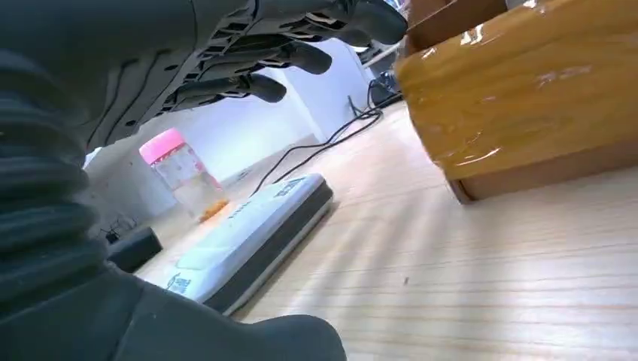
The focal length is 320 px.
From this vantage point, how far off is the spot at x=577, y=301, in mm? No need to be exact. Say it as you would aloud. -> eighty-two millimetres
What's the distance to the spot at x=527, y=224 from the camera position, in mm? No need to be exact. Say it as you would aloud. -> one hundred seventeen millimetres
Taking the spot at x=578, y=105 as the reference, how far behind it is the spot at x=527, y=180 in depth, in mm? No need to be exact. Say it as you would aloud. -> twenty-five millimetres
